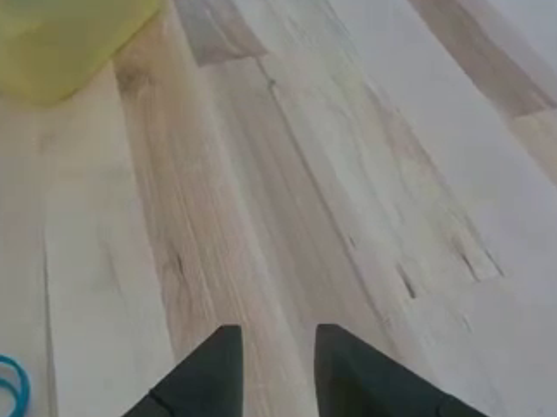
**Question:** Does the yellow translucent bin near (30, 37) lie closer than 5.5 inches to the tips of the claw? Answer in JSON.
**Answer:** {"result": false}

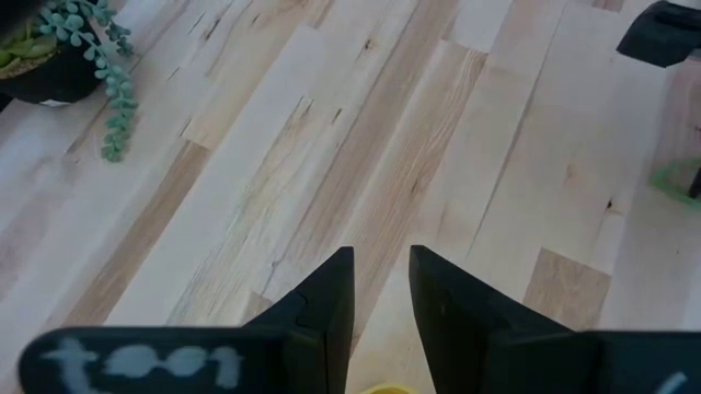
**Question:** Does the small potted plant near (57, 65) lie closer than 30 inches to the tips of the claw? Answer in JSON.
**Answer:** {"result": true}

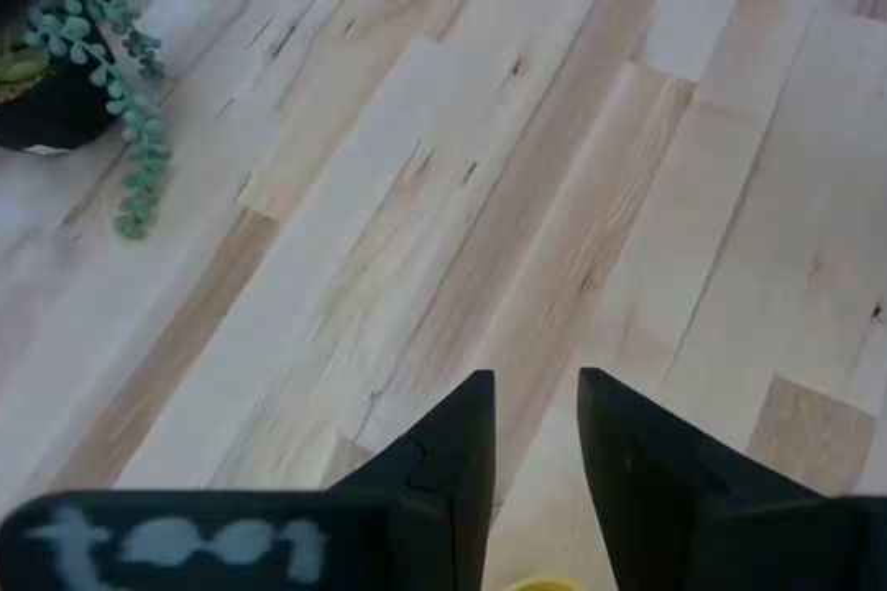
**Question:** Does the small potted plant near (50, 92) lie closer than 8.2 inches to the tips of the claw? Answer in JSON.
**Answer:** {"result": false}

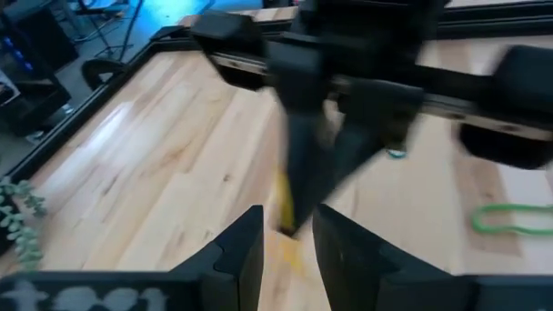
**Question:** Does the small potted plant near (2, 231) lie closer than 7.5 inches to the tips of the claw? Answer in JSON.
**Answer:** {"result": false}

